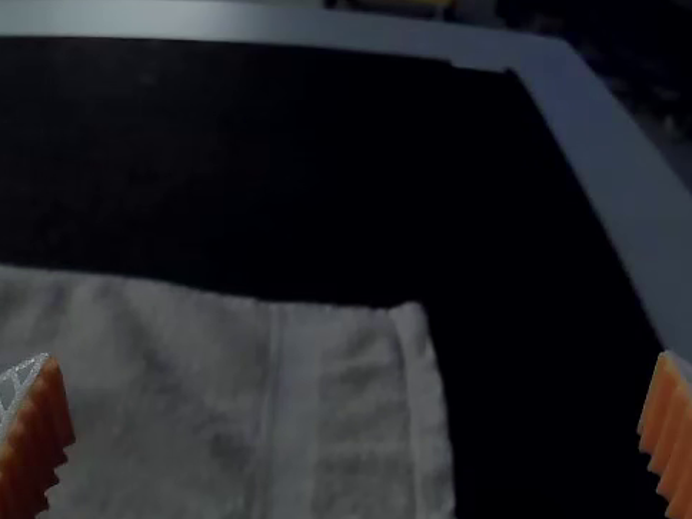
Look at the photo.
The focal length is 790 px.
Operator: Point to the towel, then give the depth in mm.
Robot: (x=167, y=431), 344 millimeters
